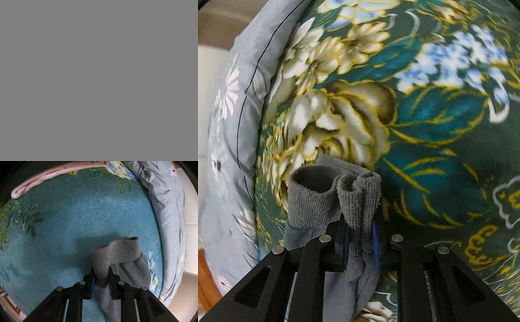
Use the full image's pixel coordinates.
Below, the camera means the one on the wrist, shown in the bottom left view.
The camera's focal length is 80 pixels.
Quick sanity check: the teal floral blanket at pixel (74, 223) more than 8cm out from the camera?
Yes.

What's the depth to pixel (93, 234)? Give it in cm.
Pixel (93, 234) sits 13.6cm from the camera.

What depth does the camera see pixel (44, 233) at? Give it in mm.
Pixel (44, 233) appears at a camera distance of 103mm.

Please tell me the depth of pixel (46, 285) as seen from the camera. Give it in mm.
Seen from the camera, pixel (46, 285) lies at a depth of 108mm.

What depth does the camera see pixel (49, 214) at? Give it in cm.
The range from the camera to pixel (49, 214) is 10.2cm.

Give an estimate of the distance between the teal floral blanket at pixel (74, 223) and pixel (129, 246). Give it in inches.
The segment joining the teal floral blanket at pixel (74, 223) and pixel (129, 246) has a length of 4.0in.

